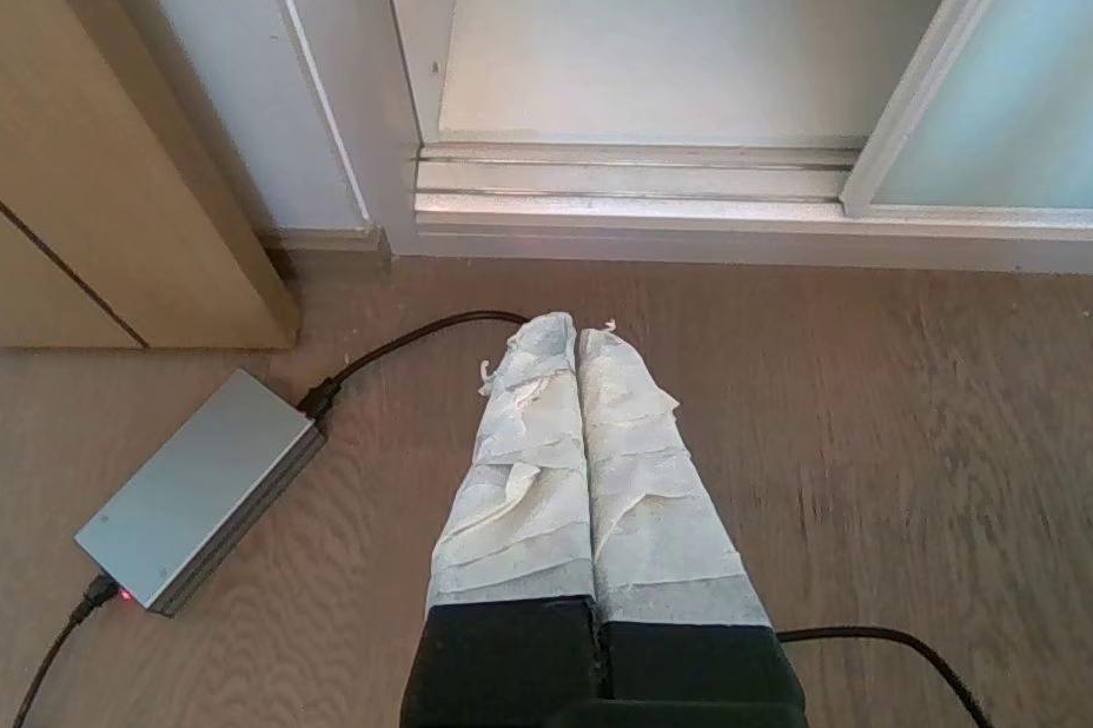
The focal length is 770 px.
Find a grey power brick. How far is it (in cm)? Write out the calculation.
Position in the image: (200, 488)
Endpoints: (116, 584), (285, 400)
Size in pixels = sqrt((285 - 116)^2 + (584 - 400)^2) = 250 px
True size: about 21.1 cm
Depth = focal length * true size / size in pixels = 770 * 21.1 / 250 = 65.0 cm
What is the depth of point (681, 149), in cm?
81.6
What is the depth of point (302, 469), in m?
0.746
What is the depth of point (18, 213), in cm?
57.4
